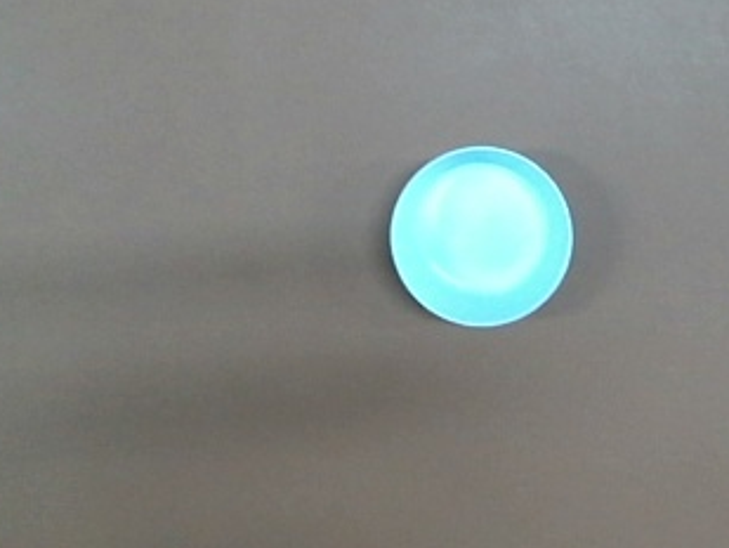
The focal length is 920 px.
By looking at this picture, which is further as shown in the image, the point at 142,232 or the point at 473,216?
the point at 142,232

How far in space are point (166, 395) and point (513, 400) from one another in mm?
255

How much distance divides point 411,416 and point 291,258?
14.5 cm

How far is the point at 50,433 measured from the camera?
2.337 feet

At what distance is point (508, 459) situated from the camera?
2.200 feet

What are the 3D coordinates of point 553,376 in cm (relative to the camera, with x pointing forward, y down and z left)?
(65.5, 7.4, -13.8)

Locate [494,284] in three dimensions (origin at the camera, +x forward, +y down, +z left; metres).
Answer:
(0.636, 0.007, -0.092)

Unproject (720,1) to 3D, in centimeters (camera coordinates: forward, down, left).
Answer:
(59.1, -18.5, -24.1)

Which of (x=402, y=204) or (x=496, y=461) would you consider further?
(x=496, y=461)

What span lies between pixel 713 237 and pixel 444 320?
0.20m

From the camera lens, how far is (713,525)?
65.9 centimetres

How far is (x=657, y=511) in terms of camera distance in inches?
26.08

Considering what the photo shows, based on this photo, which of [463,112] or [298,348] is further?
[298,348]

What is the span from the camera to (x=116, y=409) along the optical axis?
0.70 m

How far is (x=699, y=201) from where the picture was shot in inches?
24.31

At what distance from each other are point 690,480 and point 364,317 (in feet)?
0.88

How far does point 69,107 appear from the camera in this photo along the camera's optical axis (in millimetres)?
665

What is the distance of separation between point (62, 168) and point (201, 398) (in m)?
0.19

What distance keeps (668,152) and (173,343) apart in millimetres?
381

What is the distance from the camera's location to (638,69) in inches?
23.89

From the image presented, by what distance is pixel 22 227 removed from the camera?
0.69m
